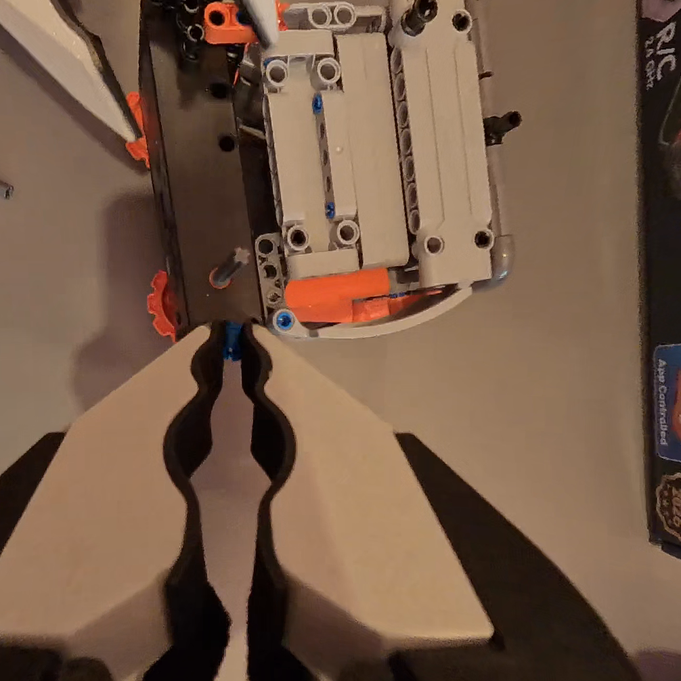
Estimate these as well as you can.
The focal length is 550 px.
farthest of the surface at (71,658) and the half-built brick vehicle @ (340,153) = the half-built brick vehicle @ (340,153)
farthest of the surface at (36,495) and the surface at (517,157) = the surface at (517,157)
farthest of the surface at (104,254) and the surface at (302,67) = the surface at (104,254)
